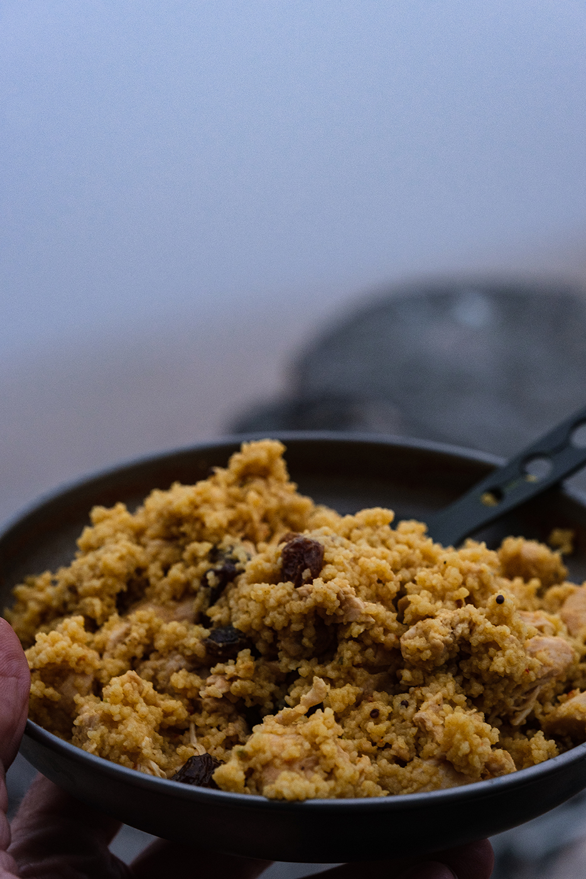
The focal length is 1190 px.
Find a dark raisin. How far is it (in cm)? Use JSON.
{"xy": [301, 560], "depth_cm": 33.3}
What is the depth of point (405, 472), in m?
0.44
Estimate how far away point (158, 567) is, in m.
0.37
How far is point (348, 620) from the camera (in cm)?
32.3
